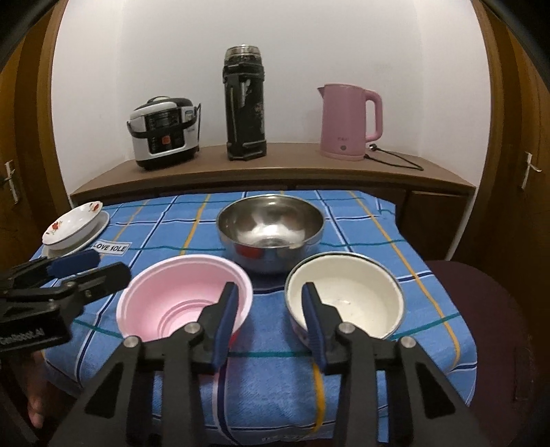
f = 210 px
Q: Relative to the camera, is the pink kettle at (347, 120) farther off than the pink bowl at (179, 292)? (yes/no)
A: Yes.
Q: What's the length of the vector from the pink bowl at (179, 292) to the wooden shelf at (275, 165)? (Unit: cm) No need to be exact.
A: Somewhere around 39 cm.
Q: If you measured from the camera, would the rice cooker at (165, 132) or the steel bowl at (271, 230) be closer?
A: The steel bowl is the nearer one.
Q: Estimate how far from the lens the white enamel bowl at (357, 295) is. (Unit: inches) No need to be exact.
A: 8 in, roughly.
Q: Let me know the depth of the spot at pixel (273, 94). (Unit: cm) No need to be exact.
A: Roughly 69 cm from the viewpoint.
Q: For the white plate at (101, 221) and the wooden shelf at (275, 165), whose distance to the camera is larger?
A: The wooden shelf sits farther back.
